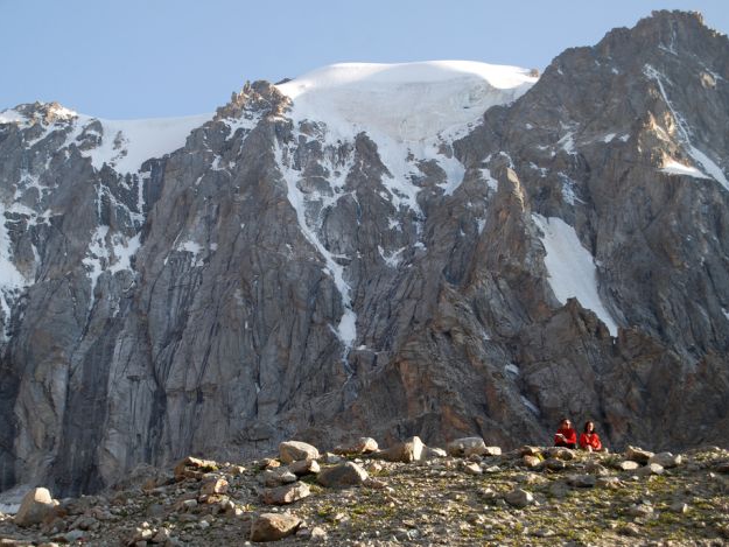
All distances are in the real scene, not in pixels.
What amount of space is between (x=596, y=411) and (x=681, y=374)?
20.4ft

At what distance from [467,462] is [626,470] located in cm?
377

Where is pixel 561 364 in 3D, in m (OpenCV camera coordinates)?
(13.52, 6.24, 73.57)

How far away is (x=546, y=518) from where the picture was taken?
21.3 meters

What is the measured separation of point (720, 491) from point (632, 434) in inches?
1826

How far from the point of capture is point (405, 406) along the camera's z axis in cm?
7318

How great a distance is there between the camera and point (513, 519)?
21176 mm

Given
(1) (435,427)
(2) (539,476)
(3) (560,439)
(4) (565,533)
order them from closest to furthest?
(4) (565,533) < (2) (539,476) < (3) (560,439) < (1) (435,427)

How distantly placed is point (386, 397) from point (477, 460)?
48.2 metres

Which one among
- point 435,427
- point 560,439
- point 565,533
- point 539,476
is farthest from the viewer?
point 435,427

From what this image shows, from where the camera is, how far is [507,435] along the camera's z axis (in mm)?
68715

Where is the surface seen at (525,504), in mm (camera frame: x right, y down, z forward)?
(3320, 4765, 22128)

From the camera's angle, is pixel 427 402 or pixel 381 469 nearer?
pixel 381 469

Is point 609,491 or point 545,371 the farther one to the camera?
point 545,371

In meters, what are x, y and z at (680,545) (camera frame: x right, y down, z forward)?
(5.80, 4.99, 19.68)

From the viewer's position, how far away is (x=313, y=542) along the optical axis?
801 inches

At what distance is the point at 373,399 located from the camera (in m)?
74.6

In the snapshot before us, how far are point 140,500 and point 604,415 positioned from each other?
49851 mm

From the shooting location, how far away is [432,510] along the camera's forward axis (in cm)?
2173

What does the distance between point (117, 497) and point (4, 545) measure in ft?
11.9

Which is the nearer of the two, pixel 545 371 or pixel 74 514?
pixel 74 514

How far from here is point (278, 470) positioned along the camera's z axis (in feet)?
84.1

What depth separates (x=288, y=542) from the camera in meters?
20.5
